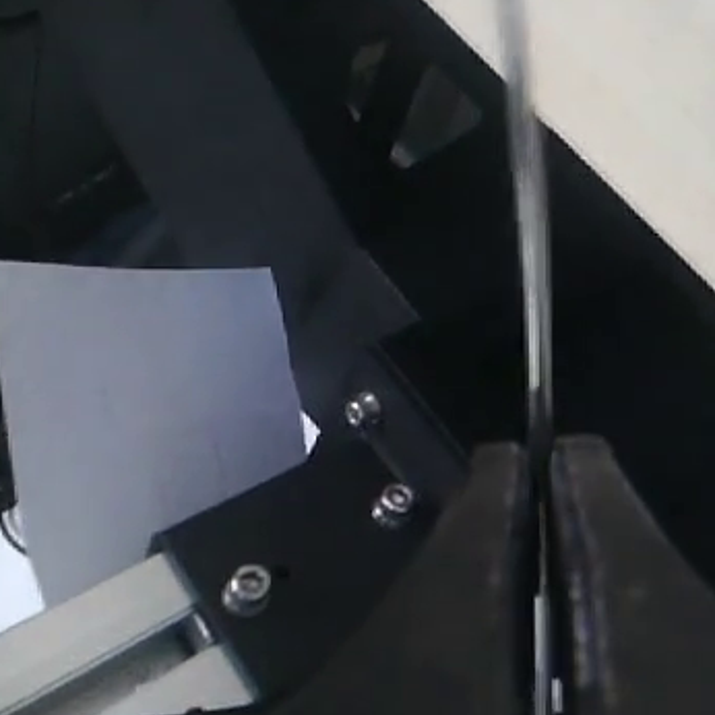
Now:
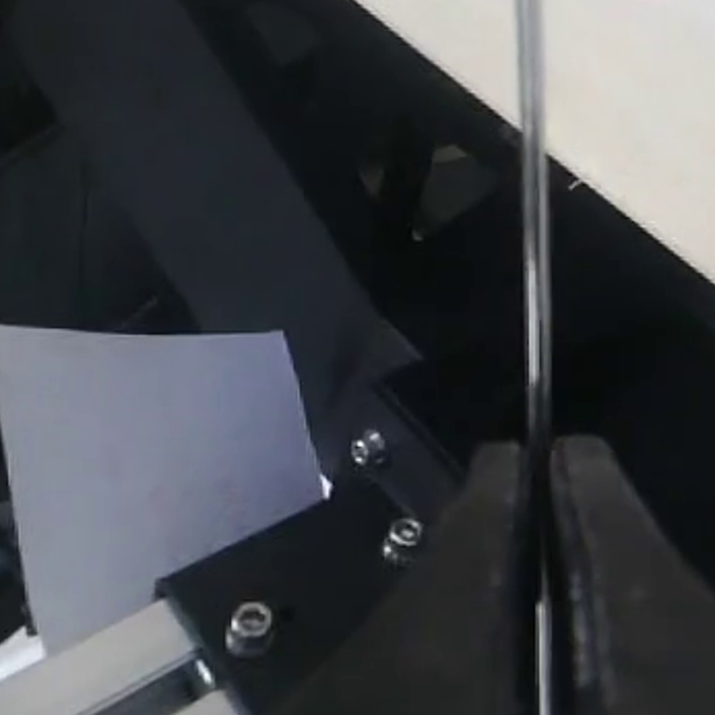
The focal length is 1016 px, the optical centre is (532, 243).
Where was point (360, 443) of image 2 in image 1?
[355, 404]
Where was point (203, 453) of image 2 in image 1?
[191, 394]
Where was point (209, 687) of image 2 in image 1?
[207, 642]
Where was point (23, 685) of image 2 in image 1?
[21, 637]
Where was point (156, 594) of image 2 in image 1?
[152, 547]
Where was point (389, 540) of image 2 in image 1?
[380, 504]
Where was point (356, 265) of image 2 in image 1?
[339, 193]
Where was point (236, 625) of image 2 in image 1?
[235, 585]
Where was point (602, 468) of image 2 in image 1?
on the gripper
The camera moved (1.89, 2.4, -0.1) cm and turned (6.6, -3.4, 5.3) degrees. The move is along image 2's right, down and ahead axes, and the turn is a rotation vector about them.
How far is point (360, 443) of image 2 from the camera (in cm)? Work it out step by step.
Match in image 1: (355, 404)
Lens distortion: small
With the camera's turn undone = (355, 404) rotated by (-6.6, 3.4, -5.3) degrees = (434, 538)
Disparity in y = 538 - 443 = 95 px
Pixels from centre = 538 - 243 = 295 px
Depth = (focal length × move down - pixels from centre × move ahead) / disparity = (1016 × 2.4 - 295 × (-0.1)) / 95 = (2438.4 - (-29.5)) / 95 = 2467.9 / 95 = 26.0 cm
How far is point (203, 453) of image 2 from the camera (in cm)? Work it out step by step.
Match in image 1: (191, 394)
Lens distortion: small
With the camera's turn undone = (191, 394) rotated by (-6.6, 3.4, -5.3) degrees = (270, 541)
Disparity in y = 541 - 453 = 88 px
Pixels from centre = 541 - 243 = 298 px
Depth = (focal length × move down - pixels from centre × move ahead) / disparity = (1016 × 2.4 - 298 × (-0.1)) / 88 = (2438.4 - (-29.8)) / 88 = 2468.2 / 88 = 28.0 cm
